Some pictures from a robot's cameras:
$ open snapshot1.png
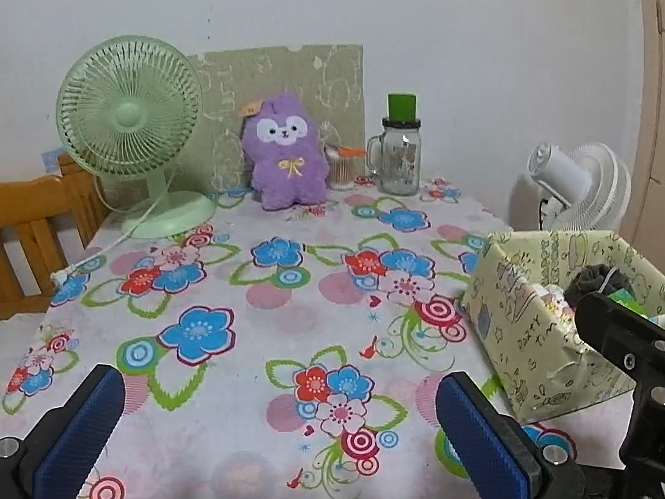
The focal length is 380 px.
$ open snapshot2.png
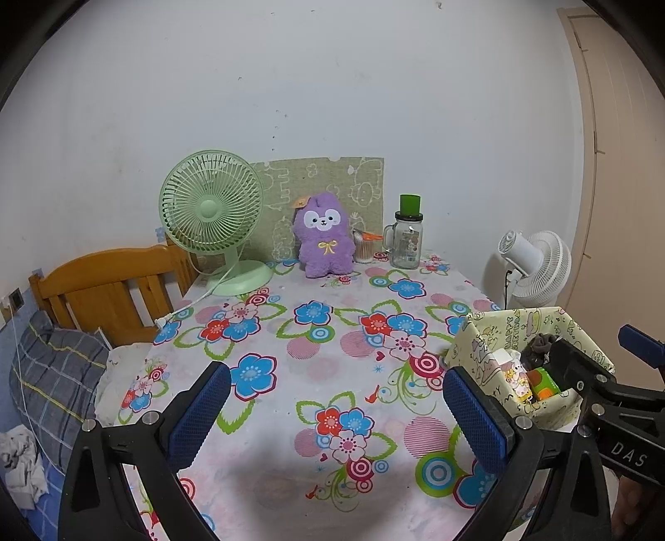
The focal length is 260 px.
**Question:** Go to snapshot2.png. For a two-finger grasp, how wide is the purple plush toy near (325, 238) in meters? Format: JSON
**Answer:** {"answer_m": 0.133}

